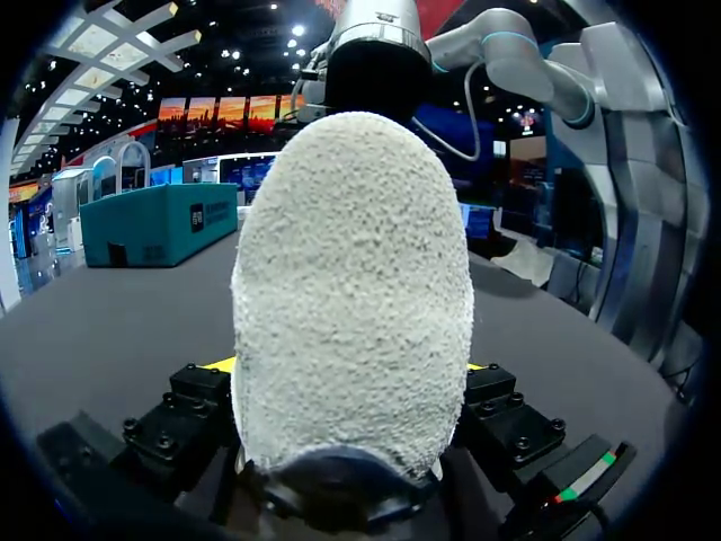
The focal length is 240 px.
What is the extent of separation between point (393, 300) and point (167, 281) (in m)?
0.35

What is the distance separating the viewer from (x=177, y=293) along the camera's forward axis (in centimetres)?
23.8

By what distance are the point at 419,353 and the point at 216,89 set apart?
6386 mm

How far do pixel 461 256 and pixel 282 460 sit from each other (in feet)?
0.22

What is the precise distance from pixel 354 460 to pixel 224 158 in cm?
580.9

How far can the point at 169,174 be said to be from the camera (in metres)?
4.03

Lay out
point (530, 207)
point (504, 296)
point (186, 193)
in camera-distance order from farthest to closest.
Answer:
point (530, 207) > point (186, 193) > point (504, 296)

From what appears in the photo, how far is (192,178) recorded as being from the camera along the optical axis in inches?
167.85

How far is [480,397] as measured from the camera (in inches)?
2.47

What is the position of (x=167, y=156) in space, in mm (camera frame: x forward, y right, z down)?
(3853, -4365, -2674)

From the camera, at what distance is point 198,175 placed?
429.5cm

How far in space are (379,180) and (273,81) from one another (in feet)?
20.07

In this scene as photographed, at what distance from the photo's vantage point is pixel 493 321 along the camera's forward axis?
217 millimetres

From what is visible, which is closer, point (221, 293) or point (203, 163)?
point (221, 293)

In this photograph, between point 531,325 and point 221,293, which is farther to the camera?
point 221,293

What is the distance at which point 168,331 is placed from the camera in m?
0.17

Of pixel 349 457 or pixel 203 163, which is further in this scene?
pixel 203 163

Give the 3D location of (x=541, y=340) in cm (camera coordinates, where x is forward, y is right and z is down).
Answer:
(17.5, 18.8, 7.1)

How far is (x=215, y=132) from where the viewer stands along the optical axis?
407.9 cm

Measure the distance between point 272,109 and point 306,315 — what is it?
5876mm

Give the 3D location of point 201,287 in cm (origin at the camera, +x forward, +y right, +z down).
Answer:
(26.2, -19.5, 2.3)

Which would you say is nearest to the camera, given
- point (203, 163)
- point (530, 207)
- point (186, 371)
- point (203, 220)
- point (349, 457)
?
point (349, 457)

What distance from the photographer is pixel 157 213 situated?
286mm
